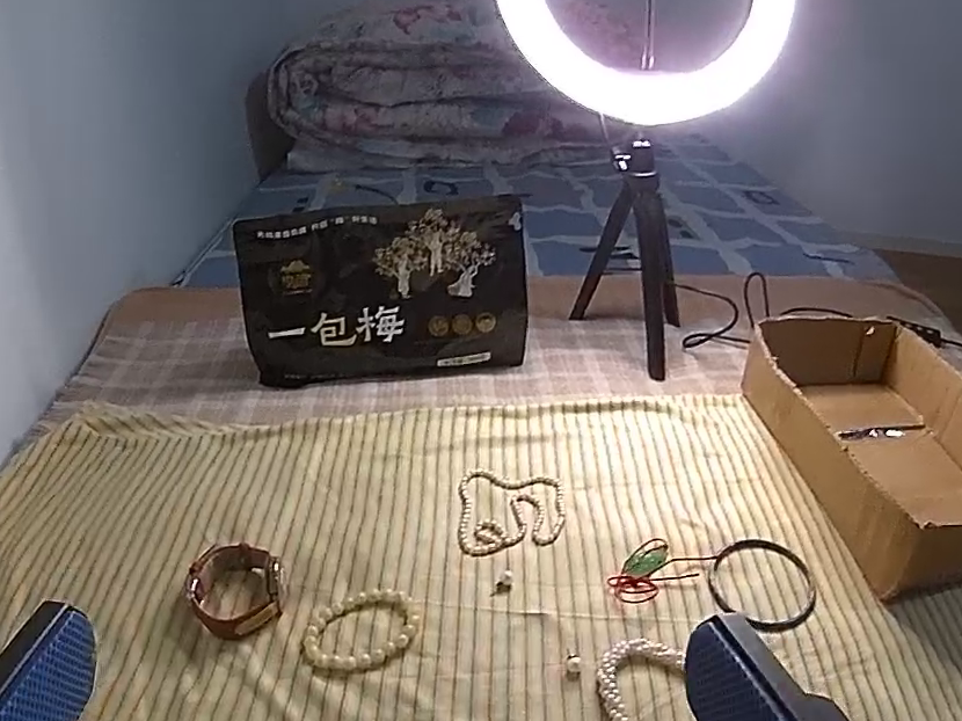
**Question:** If a finger tracing straight across the picture must touch the brown strap watch at (239, 592) before the tripod at (643, 205), does it start from the right or left?
**Answer:** Left.

**Question:** Which sideways nudge to the brown strap watch at (239, 592) is the risky one with the tripod at (643, 205) nearby, right or left from the camera's view?
**Answer:** Right.

